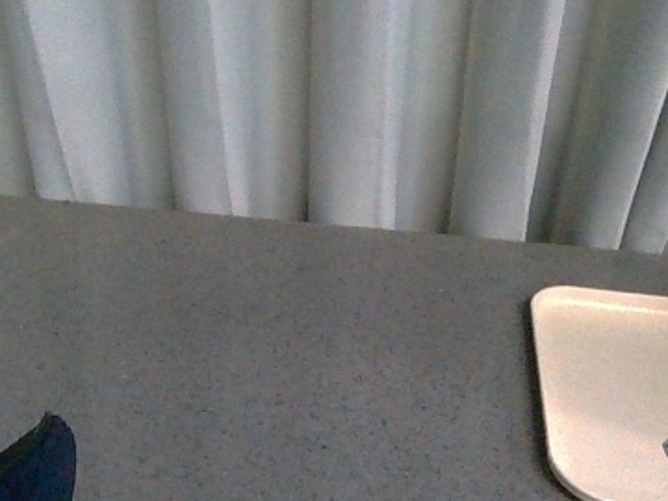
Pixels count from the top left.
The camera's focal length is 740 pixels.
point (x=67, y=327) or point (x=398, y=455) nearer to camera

point (x=398, y=455)

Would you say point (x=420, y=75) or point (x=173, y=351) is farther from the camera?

point (x=420, y=75)

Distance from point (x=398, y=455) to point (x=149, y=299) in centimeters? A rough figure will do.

26

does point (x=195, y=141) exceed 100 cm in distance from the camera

No

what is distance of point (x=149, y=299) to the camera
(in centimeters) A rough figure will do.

59

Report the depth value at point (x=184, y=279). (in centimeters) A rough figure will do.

63

